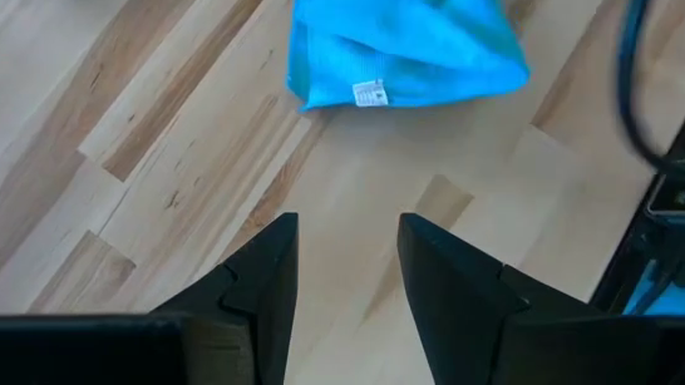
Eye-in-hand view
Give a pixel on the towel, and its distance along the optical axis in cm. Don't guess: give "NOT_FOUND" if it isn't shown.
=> (397, 26), 25.1 cm
